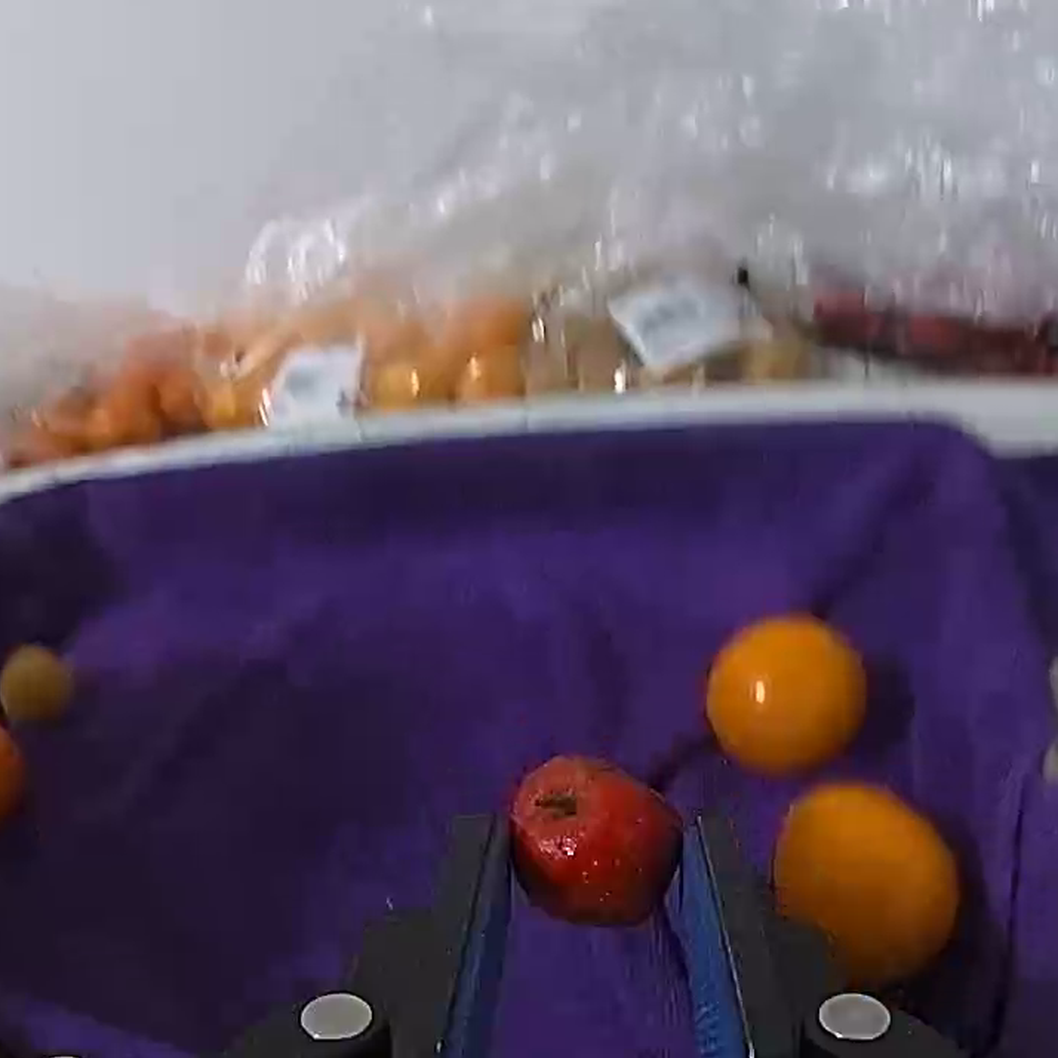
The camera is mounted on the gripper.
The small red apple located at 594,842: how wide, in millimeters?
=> 21 millimeters
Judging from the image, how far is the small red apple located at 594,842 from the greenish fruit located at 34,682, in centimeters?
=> 22.5 centimeters
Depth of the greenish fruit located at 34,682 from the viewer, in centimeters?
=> 25.0 centimeters
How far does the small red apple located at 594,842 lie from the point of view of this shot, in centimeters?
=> 11.2 centimeters
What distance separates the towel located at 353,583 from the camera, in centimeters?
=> 28.6 centimeters
